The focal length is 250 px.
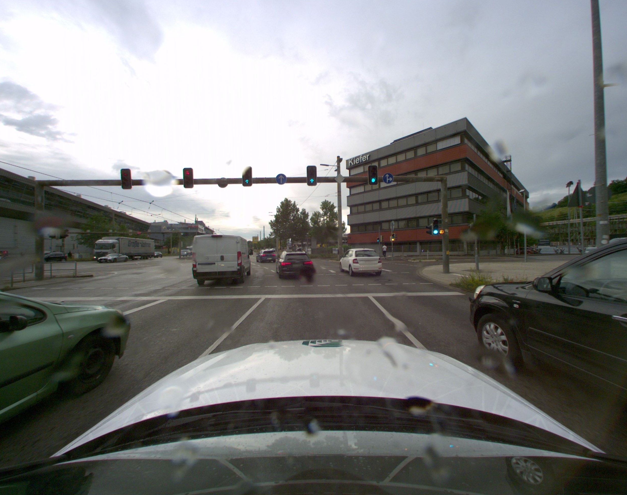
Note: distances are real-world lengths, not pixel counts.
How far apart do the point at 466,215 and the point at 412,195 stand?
928 cm

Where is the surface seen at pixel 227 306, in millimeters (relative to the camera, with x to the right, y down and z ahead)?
(-2323, 1576, 6715)

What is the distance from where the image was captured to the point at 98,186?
44.4 feet

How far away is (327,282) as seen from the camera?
11.1 m

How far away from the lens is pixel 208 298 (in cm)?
798

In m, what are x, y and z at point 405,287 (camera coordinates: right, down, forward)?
(3.43, 1.46, 9.09)

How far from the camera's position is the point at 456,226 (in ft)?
120

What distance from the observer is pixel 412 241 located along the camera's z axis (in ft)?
136

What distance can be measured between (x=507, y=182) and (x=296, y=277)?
6441 centimetres

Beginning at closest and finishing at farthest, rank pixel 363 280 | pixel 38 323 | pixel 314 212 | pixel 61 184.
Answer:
1. pixel 38 323
2. pixel 363 280
3. pixel 61 184
4. pixel 314 212

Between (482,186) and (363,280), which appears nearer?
(363,280)

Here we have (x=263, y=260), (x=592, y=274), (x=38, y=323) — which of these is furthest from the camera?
(x=263, y=260)

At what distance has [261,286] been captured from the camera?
1014 centimetres

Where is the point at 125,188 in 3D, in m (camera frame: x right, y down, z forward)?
(-9.80, -3.03, 13.04)

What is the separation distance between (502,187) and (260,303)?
6531 cm

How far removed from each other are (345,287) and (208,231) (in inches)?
239

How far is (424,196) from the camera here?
4531cm

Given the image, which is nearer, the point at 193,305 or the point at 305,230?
the point at 193,305

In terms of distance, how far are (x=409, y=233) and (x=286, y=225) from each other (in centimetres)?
2129

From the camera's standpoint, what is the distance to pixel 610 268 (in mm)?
1979

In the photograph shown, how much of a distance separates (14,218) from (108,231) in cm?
1775

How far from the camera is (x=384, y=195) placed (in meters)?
45.6

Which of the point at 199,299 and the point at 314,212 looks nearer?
the point at 199,299
